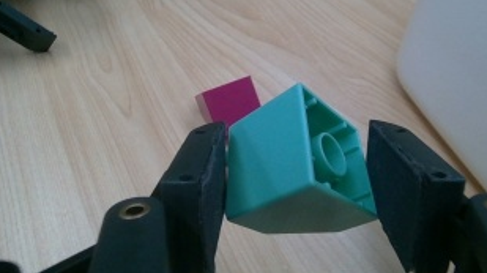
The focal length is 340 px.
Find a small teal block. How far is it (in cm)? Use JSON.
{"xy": [298, 179], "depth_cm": 6.9}
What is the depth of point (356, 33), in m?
0.29
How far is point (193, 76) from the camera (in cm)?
25.0
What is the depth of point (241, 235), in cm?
17.9
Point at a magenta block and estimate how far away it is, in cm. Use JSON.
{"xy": [229, 101], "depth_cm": 20.1}
